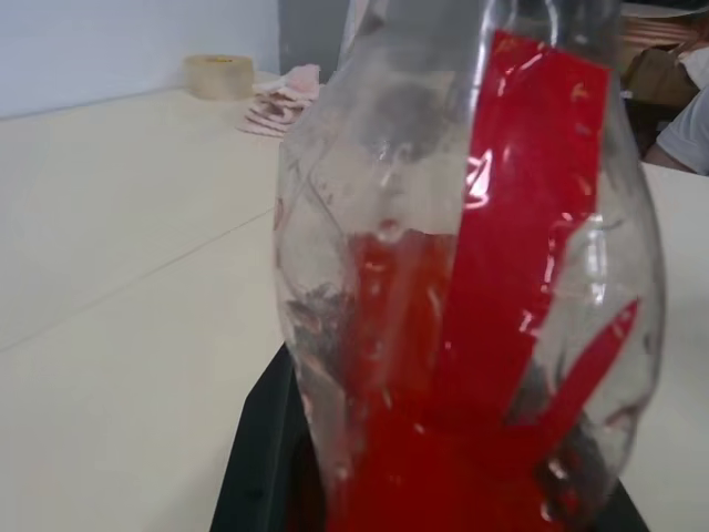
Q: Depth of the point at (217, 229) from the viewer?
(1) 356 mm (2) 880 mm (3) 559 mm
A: 1
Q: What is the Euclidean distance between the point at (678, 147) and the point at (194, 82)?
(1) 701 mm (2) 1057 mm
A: 2
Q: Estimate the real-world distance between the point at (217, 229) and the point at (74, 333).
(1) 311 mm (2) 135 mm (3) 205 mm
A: 2
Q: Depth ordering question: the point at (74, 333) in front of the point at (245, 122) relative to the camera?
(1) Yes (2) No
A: 1
